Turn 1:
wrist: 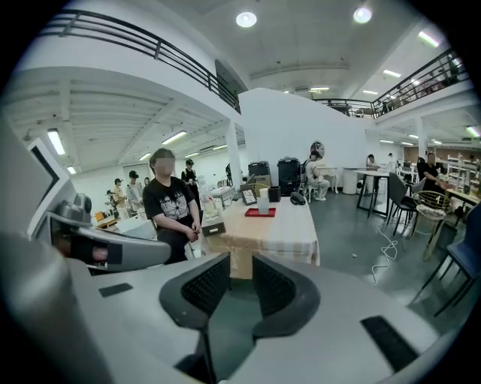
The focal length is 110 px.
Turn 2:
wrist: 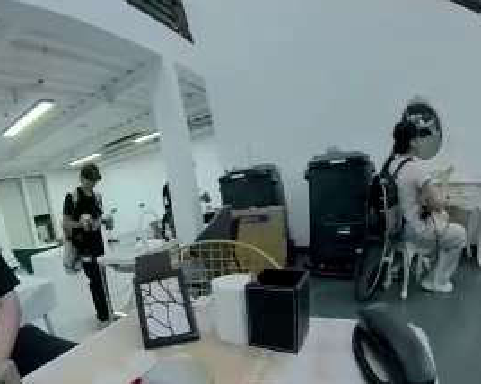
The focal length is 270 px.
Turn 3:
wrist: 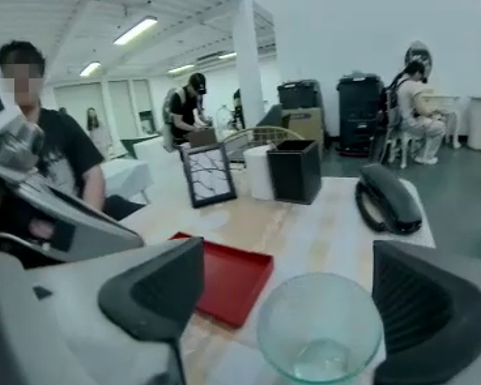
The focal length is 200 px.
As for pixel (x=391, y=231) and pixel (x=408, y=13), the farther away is pixel (x=408, y=13).
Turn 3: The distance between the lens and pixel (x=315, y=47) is 2.20 m.
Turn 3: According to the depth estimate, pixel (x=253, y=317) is 0.22 m from the camera.
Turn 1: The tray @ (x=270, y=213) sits 0.70 m from the camera.
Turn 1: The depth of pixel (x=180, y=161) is 4.78 m.
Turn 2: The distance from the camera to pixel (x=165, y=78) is 2.61 m.
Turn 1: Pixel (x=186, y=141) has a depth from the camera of 3.79 m.
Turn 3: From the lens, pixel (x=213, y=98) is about 4.58 m away.
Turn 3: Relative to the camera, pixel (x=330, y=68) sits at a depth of 2.23 m.
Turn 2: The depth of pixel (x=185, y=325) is 0.47 m.
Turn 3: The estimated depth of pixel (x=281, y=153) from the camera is 0.36 m.
